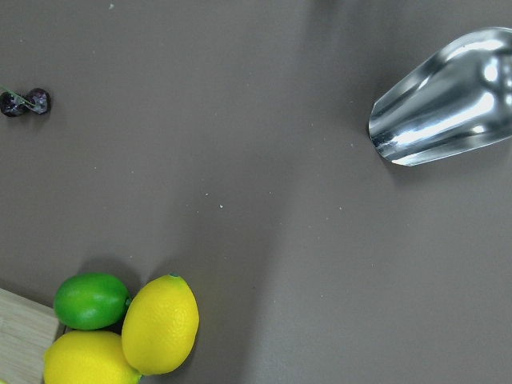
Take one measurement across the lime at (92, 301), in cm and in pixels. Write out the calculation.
Physical span ≈ 5.1 cm
Edges: (92, 273), (92, 329)
Span in the image = 329 - 273 = 56 px
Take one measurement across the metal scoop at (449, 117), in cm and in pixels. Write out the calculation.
Physical span ≈ 9.1 cm
Edges: (432, 56), (460, 152)
Span in the image = √((460 - 432)² + (152 - 56)²) = 100 px
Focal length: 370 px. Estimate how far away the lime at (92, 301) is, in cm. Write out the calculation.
Depth = focal length × physical span / span in the image = 370 × 5.1 / 56 = 33.7 cm
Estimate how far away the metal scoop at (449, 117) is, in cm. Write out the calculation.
Depth = focal length × physical span / span in the image = 370 × 9.1 / 100 = 33.7 cm
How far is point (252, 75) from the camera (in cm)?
37.8
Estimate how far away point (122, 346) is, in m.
0.332
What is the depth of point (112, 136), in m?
0.391
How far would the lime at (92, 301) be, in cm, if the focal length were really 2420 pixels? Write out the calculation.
Depth = focal length × physical span / span in the image = 2420 × 5.1 / 56 = 220.4 cm
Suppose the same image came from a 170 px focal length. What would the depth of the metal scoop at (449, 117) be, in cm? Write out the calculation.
Depth = focal length × physical span / span in the image = 170 × 9.1 / 100 = 15.5 cm
